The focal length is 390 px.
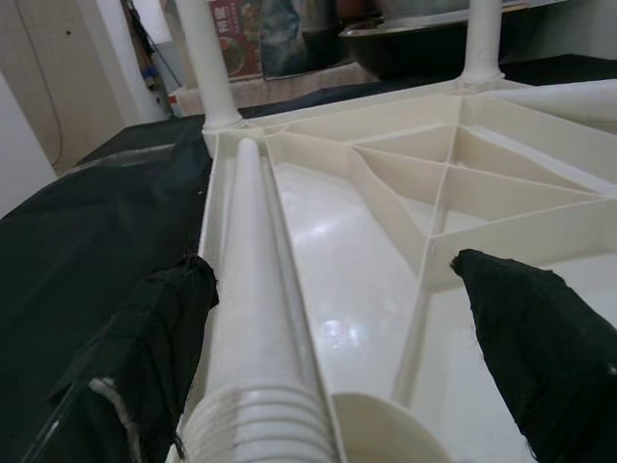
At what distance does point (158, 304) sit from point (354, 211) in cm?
20.9

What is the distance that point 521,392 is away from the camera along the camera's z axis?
0.254 ft

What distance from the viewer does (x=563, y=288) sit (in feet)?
0.242

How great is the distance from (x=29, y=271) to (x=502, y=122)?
425 millimetres

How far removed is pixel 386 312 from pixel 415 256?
4.1 centimetres

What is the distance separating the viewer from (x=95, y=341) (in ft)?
0.210

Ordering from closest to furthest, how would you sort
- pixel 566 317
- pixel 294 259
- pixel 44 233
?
pixel 566 317, pixel 294 259, pixel 44 233

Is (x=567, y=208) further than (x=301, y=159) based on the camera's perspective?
No

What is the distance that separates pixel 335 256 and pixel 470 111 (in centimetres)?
28.3

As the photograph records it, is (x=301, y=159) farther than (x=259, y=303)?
Yes

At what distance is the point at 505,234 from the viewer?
0.617 ft

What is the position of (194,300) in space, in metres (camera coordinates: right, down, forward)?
(-0.028, 0.016, 0.091)

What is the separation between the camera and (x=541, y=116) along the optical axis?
0.327 meters

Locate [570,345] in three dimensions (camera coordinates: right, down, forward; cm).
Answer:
(4.2, 1.8, 6.5)

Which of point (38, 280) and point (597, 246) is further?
point (38, 280)

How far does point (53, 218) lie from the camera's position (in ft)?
1.264

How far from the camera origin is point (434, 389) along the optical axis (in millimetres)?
145

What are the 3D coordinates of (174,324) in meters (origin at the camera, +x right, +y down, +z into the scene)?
(-0.028, 0.018, 0.078)

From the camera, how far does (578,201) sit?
0.213m

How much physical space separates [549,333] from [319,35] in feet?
3.306

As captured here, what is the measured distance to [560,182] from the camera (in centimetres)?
26.2

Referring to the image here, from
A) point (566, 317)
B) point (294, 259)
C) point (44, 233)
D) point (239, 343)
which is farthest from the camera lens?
point (44, 233)

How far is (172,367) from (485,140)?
0.317 meters
